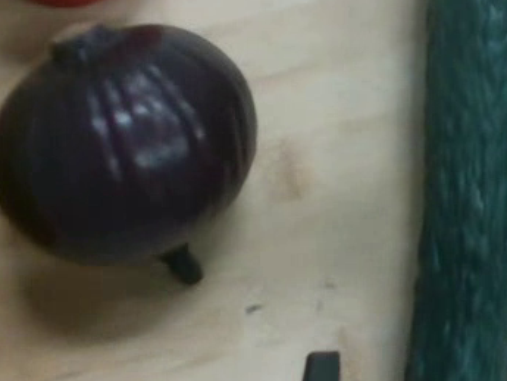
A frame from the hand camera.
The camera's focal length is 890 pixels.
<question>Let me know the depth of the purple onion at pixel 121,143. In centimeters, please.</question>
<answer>Approx. 24.9 cm.</answer>
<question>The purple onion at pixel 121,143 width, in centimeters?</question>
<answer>Approx. 7.2 cm.</answer>
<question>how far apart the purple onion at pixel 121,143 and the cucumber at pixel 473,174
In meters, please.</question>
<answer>Approx. 0.108 m.</answer>
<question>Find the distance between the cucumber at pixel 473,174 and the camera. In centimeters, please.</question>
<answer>Approx. 28.3 cm.</answer>
